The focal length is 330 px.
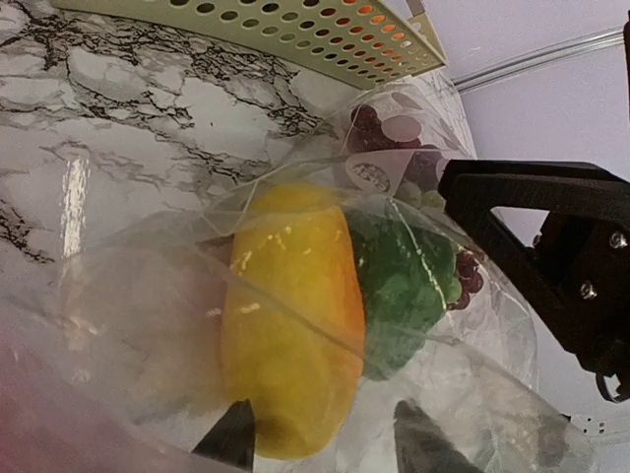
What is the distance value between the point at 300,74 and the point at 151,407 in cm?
22.1

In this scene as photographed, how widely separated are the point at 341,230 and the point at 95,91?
0.122 m

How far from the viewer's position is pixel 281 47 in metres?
0.183

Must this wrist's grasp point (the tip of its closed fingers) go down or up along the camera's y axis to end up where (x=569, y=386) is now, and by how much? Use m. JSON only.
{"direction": "down", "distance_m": 0.264}

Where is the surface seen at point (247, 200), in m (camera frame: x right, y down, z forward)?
(-0.034, -0.020, 0.149)

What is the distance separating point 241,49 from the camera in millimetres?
176

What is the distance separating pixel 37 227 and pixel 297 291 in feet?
0.322

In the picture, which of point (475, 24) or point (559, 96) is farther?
point (559, 96)

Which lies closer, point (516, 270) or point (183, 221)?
point (516, 270)

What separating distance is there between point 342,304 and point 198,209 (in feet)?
0.243

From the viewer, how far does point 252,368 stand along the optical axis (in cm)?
11.1

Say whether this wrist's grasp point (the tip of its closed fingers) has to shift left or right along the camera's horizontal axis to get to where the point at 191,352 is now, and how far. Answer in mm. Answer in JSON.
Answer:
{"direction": "left", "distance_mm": 54}

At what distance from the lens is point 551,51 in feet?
1.850

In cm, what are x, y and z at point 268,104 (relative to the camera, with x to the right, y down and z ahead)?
(-3.2, -8.3, 18.6)

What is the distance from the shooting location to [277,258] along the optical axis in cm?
12.4

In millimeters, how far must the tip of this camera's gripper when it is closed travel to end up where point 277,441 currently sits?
25

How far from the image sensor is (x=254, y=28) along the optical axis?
15.6cm

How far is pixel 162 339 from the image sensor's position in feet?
0.379

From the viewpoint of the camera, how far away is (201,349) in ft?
0.418

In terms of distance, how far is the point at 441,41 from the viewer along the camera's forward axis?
580 mm

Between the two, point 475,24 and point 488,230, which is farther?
point 475,24

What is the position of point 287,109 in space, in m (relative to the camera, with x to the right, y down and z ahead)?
(-0.021, -0.085, 0.199)

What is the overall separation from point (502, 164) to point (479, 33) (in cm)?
65.1

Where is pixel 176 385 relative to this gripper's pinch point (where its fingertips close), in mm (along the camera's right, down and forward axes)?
(-58, 3, 22)

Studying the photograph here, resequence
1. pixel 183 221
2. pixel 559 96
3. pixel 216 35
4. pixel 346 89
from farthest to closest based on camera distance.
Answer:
1. pixel 559 96
2. pixel 346 89
3. pixel 216 35
4. pixel 183 221

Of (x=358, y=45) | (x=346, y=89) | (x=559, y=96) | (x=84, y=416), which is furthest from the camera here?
(x=559, y=96)

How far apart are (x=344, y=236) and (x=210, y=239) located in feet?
0.189
